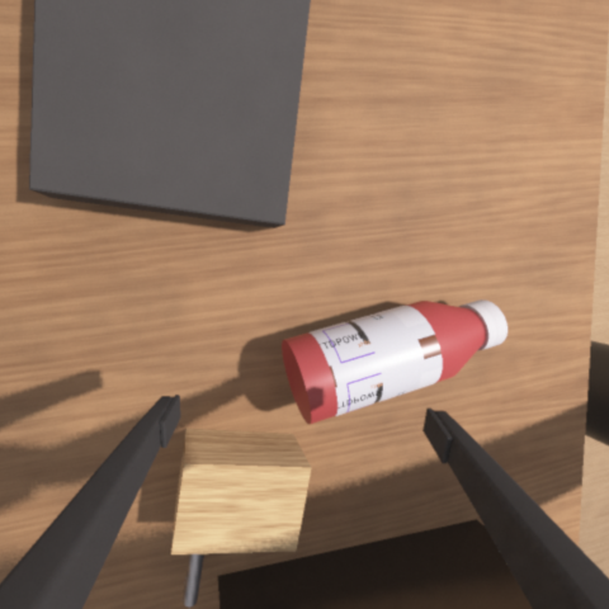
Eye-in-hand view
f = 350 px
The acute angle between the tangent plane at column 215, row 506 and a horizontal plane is 0°.
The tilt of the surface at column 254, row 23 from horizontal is 0°.
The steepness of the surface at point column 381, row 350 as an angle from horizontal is 29°.
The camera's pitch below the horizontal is 71°.
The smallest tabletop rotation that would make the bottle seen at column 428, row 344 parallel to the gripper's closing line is 16°.
